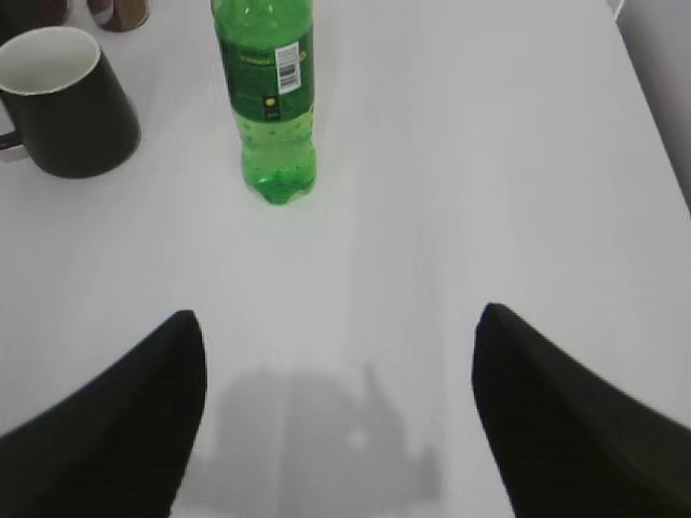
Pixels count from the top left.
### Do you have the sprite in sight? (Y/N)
Y

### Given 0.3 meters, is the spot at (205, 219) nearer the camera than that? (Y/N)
N

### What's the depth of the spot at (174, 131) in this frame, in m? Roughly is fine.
0.44 meters

